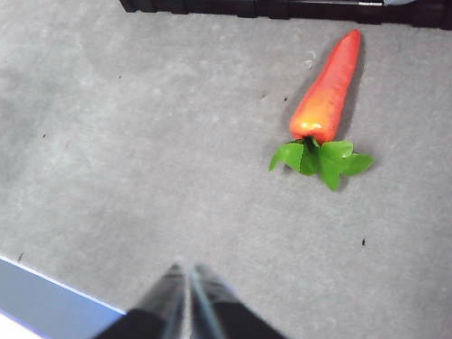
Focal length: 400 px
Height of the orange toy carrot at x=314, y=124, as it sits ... 1.5 inches.
